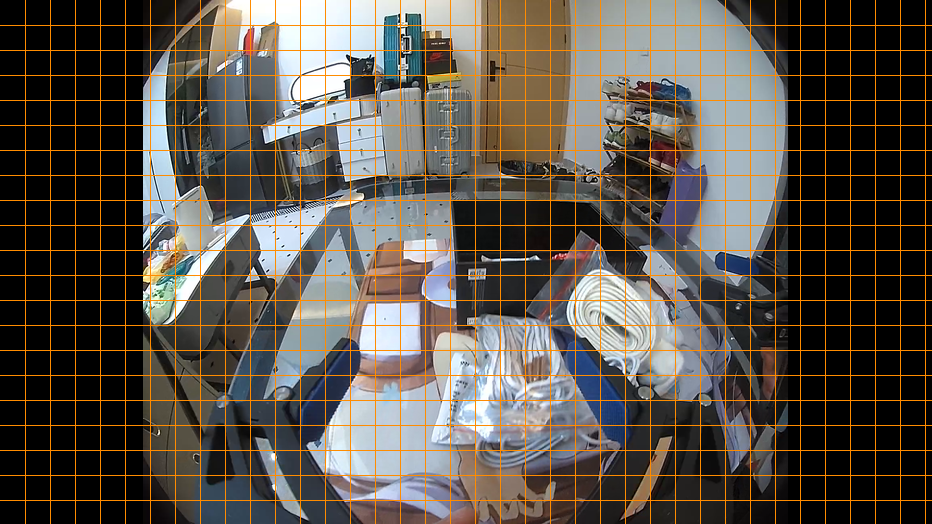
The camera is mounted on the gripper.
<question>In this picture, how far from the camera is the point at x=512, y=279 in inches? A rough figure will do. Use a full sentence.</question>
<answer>The point at x=512, y=279 appears at a camera distance of 7 in.</answer>
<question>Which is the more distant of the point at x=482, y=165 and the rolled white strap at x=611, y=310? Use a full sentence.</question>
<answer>Looking at the point at x=482, y=165 and the rolled white strap at x=611, y=310, the one further back is the point at x=482, y=165.</answer>
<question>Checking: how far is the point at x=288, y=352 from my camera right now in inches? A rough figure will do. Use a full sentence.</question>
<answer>The distance from the camera to the point at x=288, y=352 comes out to 7 in.</answer>
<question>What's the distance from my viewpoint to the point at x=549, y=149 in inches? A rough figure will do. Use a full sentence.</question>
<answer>The camera is separated from the point at x=549, y=149 by 92 in.</answer>
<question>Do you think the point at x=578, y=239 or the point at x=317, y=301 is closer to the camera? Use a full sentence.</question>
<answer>In the comparison between the point at x=578, y=239 and the point at x=317, y=301, the closer to the camera is the point at x=578, y=239.</answer>
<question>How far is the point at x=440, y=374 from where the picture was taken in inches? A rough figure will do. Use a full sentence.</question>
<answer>From where the picture was taken, the point at x=440, y=374 is about 7 in away.</answer>
